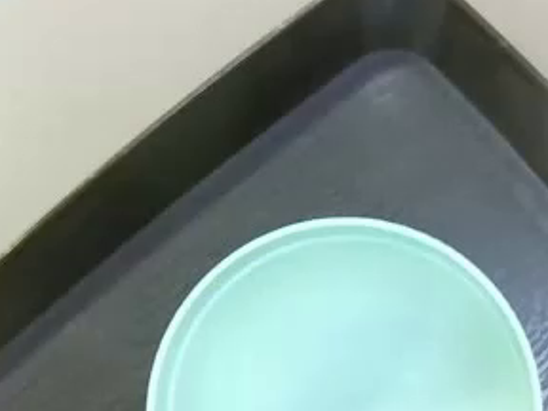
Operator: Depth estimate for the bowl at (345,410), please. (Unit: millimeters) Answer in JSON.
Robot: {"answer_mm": 225}
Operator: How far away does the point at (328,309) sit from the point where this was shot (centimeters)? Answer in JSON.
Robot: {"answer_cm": 22.4}
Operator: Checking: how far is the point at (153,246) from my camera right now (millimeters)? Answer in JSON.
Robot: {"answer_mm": 271}
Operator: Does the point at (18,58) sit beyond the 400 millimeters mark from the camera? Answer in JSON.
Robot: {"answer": false}
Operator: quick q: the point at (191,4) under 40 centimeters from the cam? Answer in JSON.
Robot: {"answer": true}
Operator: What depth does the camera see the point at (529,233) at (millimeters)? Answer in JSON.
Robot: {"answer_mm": 236}
